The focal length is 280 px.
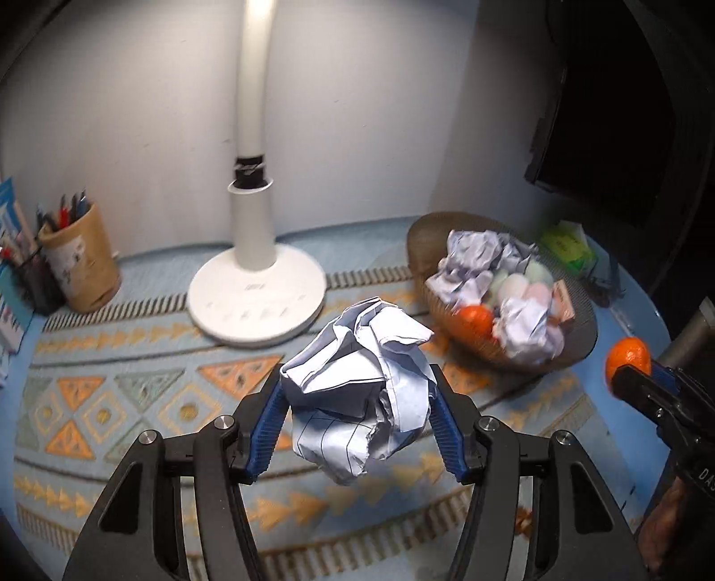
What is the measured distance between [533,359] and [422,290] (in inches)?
4.85

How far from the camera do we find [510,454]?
0.061m

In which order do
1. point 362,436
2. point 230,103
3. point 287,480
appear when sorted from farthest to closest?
point 230,103 → point 287,480 → point 362,436

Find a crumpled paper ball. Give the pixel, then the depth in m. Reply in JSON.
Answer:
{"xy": [362, 393], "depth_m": 0.094}

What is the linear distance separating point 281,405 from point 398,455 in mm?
144

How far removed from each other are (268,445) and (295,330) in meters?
0.184

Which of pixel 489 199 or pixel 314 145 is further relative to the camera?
pixel 489 199

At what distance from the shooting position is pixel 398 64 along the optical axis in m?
0.250

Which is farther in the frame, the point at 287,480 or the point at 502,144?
the point at 502,144

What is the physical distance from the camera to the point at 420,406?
3.55 inches

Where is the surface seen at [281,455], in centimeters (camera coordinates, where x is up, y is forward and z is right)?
(-12.3, 18.4, -5.7)

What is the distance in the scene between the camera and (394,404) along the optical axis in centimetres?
8.6

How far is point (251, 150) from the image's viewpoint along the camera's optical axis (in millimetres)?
224

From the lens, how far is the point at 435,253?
0.359 metres

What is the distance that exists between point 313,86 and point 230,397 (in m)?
0.343

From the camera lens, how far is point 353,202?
1.250 feet

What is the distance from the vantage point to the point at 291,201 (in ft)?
1.144

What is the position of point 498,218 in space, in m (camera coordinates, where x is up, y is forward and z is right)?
(0.162, 0.488, 0.292)

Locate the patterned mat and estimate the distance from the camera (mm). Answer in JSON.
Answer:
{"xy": [134, 402], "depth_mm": 182}
